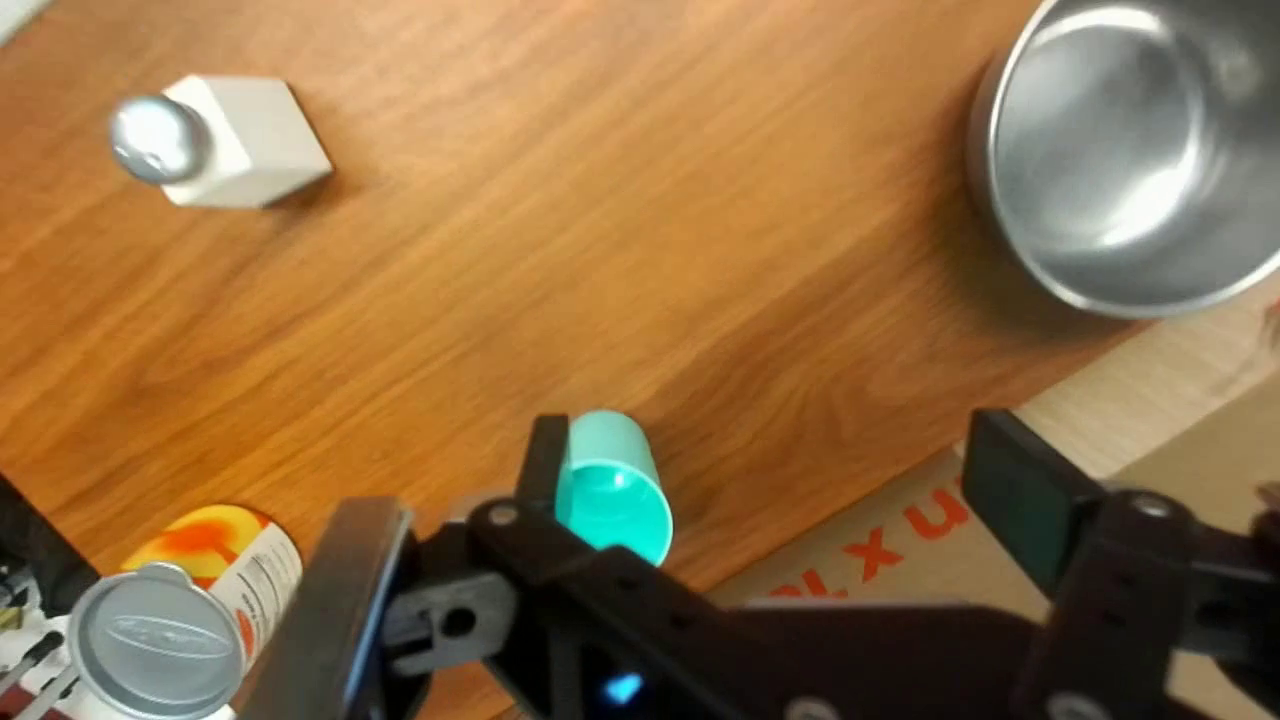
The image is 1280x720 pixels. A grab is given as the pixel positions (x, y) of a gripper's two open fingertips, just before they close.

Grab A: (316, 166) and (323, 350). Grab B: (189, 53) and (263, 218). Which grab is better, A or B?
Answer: B

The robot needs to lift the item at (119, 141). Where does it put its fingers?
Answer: [[204, 40], [225, 240]]

